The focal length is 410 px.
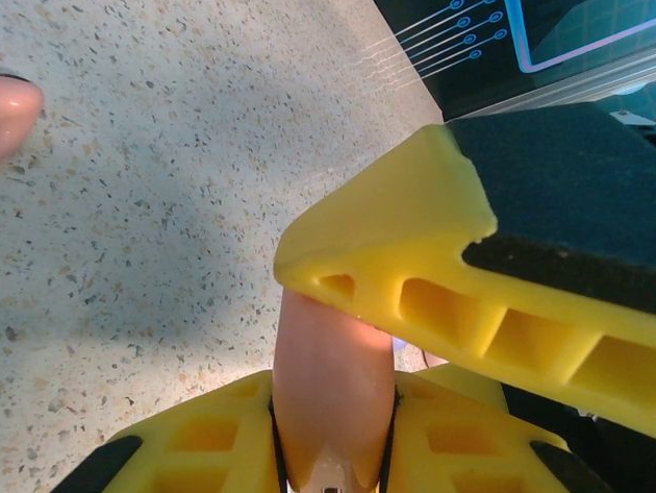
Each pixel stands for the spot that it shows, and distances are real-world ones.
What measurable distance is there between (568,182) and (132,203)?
0.134 m

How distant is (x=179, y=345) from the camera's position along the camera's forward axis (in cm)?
14.6

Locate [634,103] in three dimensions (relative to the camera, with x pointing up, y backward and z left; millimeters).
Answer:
(231, -650, -497)

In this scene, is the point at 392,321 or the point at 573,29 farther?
the point at 573,29

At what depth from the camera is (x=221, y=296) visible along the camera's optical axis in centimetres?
16.9

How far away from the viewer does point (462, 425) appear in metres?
0.070

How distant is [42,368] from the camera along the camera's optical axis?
0.350 feet

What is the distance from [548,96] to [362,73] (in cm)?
46.3

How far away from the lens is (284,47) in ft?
0.872

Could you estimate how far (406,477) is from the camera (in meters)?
0.061

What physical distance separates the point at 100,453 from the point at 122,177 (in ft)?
0.336

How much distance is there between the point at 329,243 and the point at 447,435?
3.8 cm

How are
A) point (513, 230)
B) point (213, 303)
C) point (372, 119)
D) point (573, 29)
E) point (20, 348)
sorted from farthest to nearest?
1. point (573, 29)
2. point (372, 119)
3. point (213, 303)
4. point (20, 348)
5. point (513, 230)

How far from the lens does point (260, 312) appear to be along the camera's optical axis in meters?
0.188

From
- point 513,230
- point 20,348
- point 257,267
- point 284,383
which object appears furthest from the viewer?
point 257,267

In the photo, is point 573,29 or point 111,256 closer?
point 111,256

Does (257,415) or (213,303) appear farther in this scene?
(213,303)

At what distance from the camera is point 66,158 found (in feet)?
0.409

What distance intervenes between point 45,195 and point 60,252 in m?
0.017

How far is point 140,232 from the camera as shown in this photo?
0.142 metres

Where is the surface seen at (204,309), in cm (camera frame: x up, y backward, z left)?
(-2.5, -16.0, 4.9)

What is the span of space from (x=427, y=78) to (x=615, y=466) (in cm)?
64.1

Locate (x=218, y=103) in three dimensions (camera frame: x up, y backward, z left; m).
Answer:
(0.069, -0.194, 0.053)
